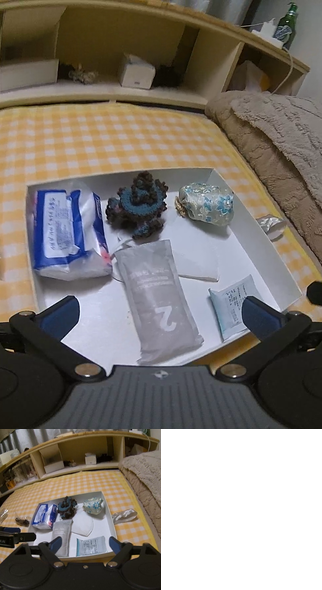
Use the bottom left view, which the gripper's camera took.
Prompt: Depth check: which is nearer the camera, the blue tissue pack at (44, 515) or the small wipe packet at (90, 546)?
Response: the small wipe packet

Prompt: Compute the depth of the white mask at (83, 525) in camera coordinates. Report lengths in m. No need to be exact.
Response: around 0.34 m

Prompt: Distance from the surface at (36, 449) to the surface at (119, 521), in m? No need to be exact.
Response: around 0.73 m

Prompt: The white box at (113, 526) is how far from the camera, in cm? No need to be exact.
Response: around 27 cm

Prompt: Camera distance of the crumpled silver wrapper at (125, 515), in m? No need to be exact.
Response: around 0.33 m

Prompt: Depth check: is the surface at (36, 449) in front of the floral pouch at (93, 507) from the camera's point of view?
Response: no

